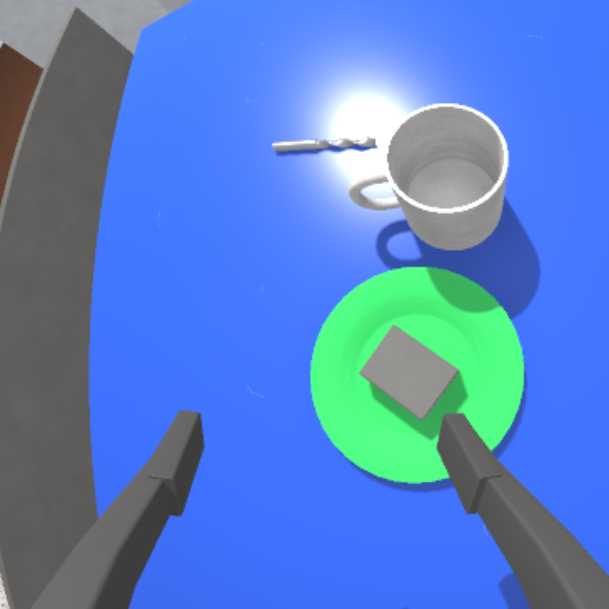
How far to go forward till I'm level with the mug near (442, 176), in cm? 22.9 cm.
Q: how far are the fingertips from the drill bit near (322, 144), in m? approx 0.320 m
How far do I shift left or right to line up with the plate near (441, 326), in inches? From here, 4.1 in to the right.
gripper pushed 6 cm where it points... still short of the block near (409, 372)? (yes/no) Yes
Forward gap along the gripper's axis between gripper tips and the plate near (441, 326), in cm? 17.2 cm forward.
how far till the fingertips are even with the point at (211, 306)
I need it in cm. About 27.1 cm along the axis.
